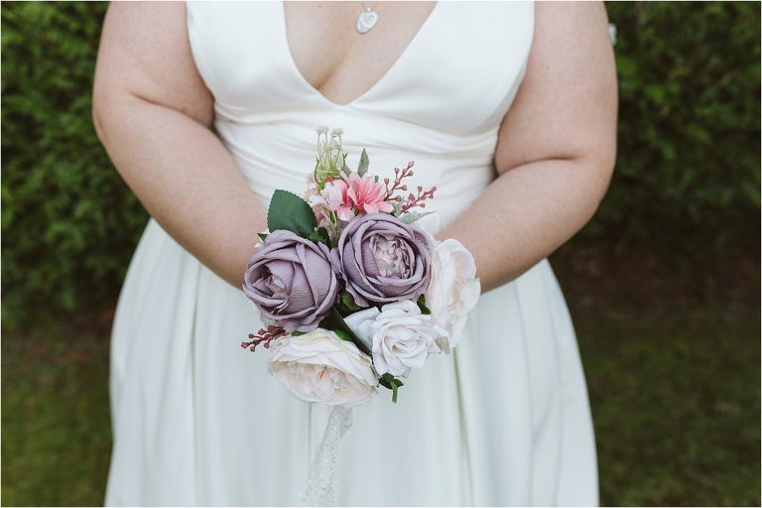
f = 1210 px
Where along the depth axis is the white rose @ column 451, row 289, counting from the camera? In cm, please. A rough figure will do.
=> 118 cm.
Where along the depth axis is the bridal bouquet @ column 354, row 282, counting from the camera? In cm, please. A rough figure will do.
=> 111 cm.
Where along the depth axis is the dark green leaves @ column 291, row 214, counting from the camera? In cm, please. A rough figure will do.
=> 116 cm.
